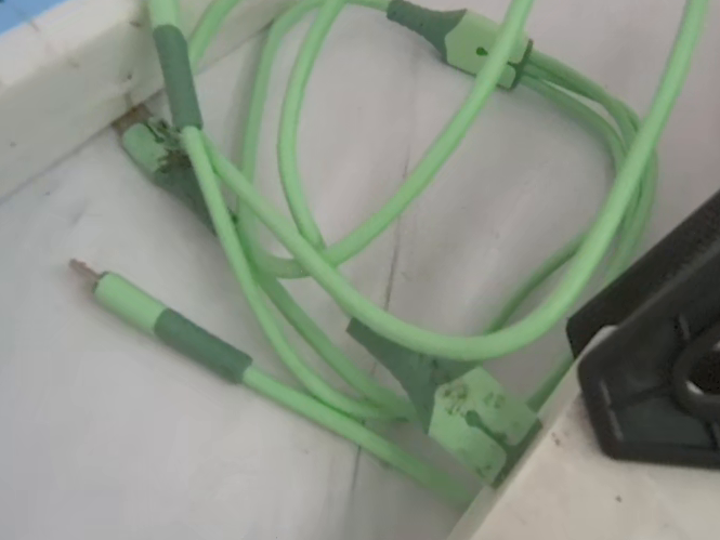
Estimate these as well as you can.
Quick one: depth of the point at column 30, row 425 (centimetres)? 13.6 centimetres
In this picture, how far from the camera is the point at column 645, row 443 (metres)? 0.096 metres
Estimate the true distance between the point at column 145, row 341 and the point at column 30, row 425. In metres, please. 0.024 metres
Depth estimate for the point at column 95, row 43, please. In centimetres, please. 15.2 centimetres
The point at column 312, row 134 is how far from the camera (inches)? 7.2 inches
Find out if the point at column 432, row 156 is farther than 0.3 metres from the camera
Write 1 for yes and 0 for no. 0
